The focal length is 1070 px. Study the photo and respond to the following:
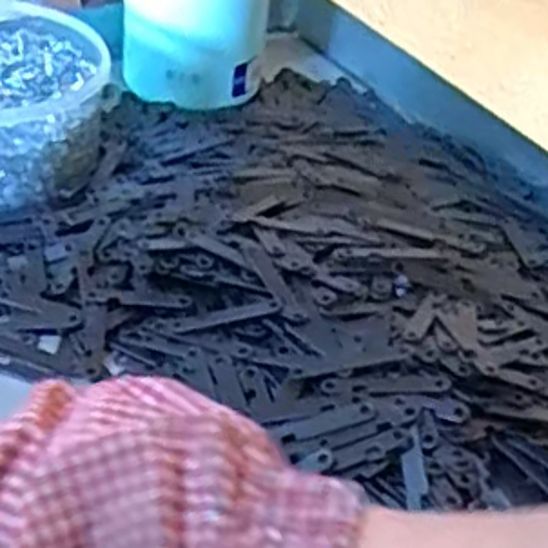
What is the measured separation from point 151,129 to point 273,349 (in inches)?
8.82

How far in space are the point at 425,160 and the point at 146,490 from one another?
399 millimetres

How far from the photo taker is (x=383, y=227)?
53.5cm

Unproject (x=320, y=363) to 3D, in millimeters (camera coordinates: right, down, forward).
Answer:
(20, 38, 455)

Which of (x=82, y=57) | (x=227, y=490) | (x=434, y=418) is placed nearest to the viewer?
(x=227, y=490)

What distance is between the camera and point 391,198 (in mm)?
574

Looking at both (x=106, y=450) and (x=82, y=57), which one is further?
(x=82, y=57)

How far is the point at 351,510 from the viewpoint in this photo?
28.6 centimetres

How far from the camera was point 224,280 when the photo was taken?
1.639 ft

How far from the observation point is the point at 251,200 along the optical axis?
21.72 inches

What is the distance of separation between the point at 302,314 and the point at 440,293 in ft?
0.22

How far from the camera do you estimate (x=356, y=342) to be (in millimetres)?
461

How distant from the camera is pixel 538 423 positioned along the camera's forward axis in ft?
1.46

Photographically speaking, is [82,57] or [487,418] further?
[82,57]

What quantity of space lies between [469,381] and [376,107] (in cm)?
31.1

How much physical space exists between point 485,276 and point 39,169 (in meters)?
0.24

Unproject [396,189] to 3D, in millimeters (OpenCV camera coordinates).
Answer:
(67, -46, 588)

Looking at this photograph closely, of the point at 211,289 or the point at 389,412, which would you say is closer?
the point at 389,412

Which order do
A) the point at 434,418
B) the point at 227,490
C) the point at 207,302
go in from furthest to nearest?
the point at 207,302 → the point at 434,418 → the point at 227,490

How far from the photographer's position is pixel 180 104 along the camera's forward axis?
69.1cm

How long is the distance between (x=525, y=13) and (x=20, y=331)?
1.38m

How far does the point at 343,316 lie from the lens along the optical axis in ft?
1.56

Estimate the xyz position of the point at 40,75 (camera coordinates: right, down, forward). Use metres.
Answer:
(-0.132, -0.113, 0.602)
